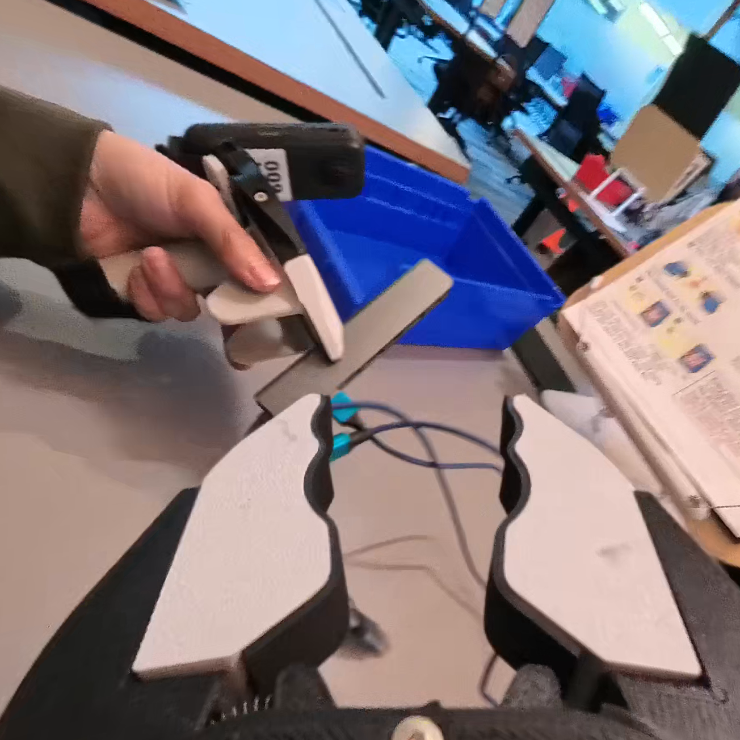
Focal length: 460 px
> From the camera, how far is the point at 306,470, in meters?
0.096 meters
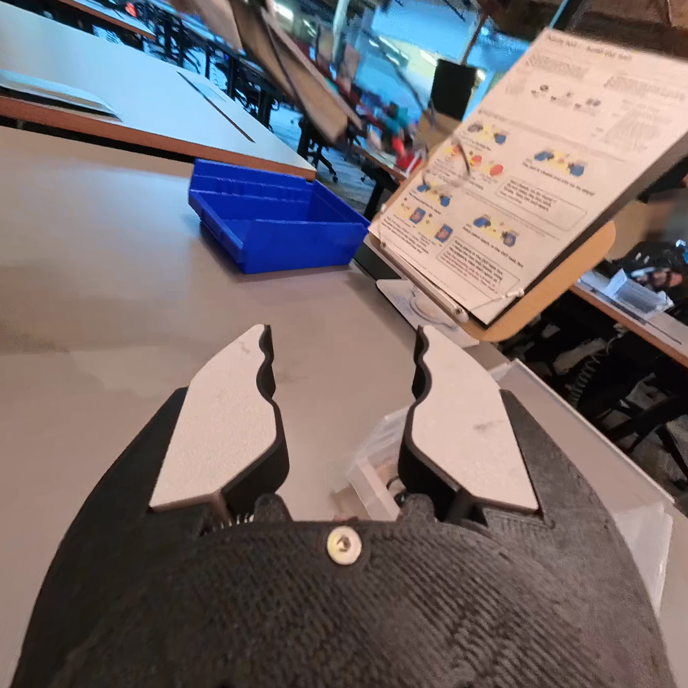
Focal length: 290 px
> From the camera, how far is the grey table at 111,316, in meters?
0.343 meters
